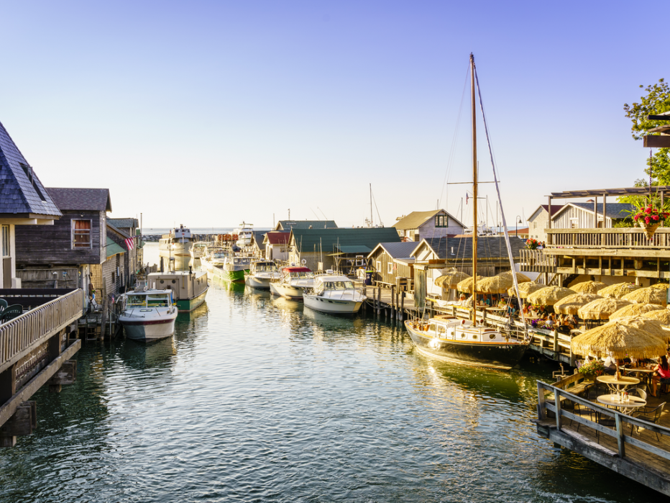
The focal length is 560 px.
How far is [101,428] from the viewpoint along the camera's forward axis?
1996cm

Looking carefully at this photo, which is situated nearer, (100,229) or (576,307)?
(576,307)

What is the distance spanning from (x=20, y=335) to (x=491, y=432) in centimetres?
1503

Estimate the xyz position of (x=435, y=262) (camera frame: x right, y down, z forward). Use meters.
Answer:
(8.37, 0.90, 46.51)

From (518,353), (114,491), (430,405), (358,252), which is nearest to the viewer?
(114,491)

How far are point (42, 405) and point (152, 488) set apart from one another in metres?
9.61

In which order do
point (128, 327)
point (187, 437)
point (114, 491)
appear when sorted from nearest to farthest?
point (114, 491), point (187, 437), point (128, 327)

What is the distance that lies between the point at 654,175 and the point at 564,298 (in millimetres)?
14872

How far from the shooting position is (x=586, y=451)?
45.1 feet

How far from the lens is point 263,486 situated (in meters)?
15.5

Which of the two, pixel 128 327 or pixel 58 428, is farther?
pixel 128 327

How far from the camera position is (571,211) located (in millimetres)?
63222

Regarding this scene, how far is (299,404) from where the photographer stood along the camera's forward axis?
23.0 metres

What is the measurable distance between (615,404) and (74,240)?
33495mm

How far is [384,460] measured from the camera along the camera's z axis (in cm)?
1716

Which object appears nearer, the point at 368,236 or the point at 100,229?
the point at 100,229

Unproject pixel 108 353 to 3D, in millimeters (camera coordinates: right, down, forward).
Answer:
(-13363, 6017, 32795)

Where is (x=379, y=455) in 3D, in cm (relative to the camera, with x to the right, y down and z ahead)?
(139, 643, 1755)

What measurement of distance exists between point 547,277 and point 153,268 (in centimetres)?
5715

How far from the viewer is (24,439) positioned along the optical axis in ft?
61.0

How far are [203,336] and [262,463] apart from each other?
23.2 meters

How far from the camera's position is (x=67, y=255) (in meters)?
36.6

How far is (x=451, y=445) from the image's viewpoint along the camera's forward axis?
18.3 metres
